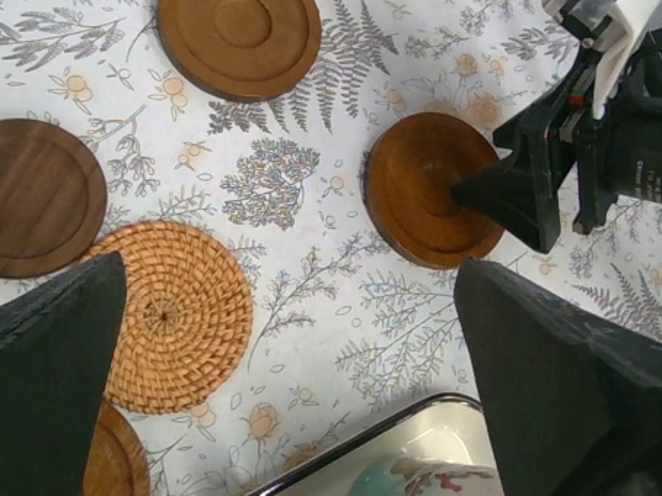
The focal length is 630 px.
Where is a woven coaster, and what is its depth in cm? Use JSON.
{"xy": [184, 334], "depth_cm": 35.6}
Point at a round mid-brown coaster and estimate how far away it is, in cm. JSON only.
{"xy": [236, 6], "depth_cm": 41.5}
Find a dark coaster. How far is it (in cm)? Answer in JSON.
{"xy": [429, 152], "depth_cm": 43.8}
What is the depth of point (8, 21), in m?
0.369
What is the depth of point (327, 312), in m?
0.394
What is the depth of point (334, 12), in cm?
44.8
